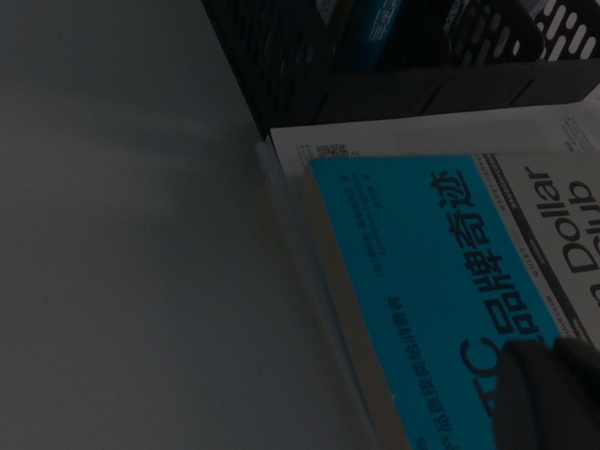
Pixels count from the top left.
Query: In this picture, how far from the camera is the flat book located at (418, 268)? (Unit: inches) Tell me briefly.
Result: Depth: 12.8in.
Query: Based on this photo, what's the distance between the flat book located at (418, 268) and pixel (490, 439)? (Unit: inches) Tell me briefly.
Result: Roughly 3.4in.
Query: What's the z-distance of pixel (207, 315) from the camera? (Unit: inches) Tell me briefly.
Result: Close to 13.8in.
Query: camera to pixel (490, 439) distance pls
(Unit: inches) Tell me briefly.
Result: Depth: 11.2in.
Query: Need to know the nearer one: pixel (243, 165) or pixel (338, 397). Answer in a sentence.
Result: Pretty sure it's pixel (338, 397).
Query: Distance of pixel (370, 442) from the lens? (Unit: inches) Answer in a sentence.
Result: The depth is 11.7in.
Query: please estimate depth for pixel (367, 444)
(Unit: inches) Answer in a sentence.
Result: It's about 13.3in away.
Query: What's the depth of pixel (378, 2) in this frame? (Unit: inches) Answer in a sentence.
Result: That's 13.8in.
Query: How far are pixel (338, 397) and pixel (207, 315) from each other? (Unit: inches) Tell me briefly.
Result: Estimated: 3.3in.
